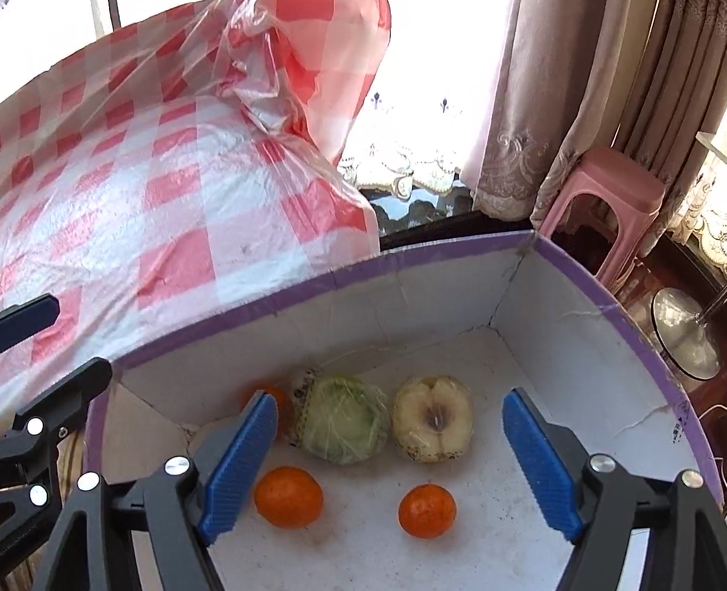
Query: Need depth of point (592, 365) from the camera.
Result: 202 mm
Query: Which has the larger distance to the camera, point (425, 137) or the wrapped cabbage near (344, 428)?
Result: point (425, 137)
Query: Checking: how far is the box near (606, 324) from the wrapped cabbage near (344, 428)?
Result: 187 mm
Query: Checking: how far is the box near (606, 324) from my camera right now?
Result: 186 mm
Query: How far do you reckon point (398, 582) is from point (96, 366)?
Result: 221 mm
Query: Let me know the depth of point (96, 366).
Result: 112 mm
